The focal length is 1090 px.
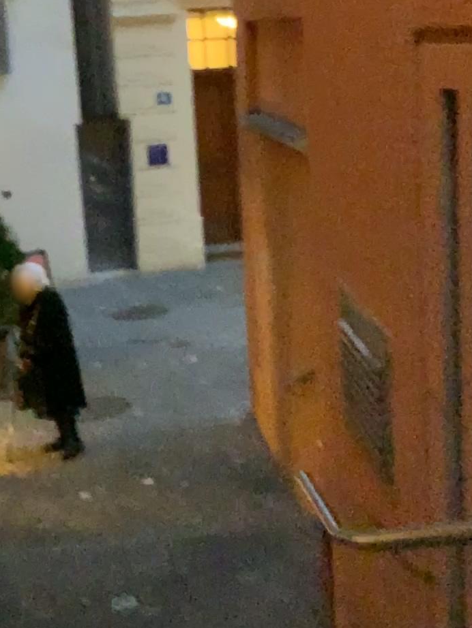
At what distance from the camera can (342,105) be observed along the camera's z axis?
2.52m

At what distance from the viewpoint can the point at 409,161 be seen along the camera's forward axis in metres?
2.16

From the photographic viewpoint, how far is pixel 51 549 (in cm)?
482

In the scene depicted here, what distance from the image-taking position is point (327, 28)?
2.54 metres

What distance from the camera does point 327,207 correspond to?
9.12ft

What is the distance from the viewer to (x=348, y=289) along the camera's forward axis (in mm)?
2665

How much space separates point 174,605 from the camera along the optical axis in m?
4.28
